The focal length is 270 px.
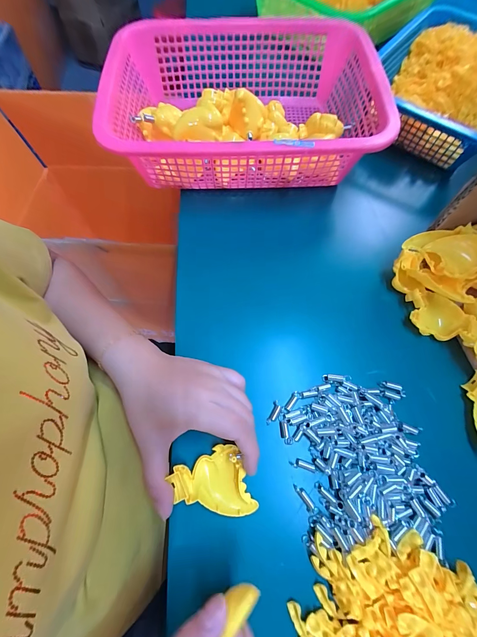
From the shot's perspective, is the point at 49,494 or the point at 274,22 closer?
the point at 49,494

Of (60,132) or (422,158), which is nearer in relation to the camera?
(422,158)

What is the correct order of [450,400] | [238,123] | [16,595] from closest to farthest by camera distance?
1. [16,595]
2. [450,400]
3. [238,123]

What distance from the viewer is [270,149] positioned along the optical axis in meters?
0.293

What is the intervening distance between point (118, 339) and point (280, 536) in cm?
24.0

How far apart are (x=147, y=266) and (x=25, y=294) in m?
0.240

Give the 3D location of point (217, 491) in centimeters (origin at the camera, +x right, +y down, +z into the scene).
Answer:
(-1.9, 15.7, 24.4)

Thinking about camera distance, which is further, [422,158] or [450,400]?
[422,158]

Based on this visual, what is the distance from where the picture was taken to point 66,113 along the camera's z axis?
23.44 inches

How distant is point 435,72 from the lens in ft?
1.425

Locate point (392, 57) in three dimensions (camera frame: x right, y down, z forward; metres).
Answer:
(0.246, -0.418, 0.432)

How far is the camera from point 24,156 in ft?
2.277

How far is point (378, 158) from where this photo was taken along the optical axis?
1.385 ft

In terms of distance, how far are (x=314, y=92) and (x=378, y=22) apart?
171mm

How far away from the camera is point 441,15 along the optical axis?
45.3 centimetres

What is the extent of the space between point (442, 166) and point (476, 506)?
0.439m

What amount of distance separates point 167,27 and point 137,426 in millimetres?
520

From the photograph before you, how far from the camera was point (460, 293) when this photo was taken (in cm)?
29.2

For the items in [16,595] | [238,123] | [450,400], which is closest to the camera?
[16,595]

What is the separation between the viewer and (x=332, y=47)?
0.407 meters

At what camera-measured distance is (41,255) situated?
11.94 inches

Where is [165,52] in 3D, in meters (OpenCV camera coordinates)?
(-0.111, -0.401, 0.407)
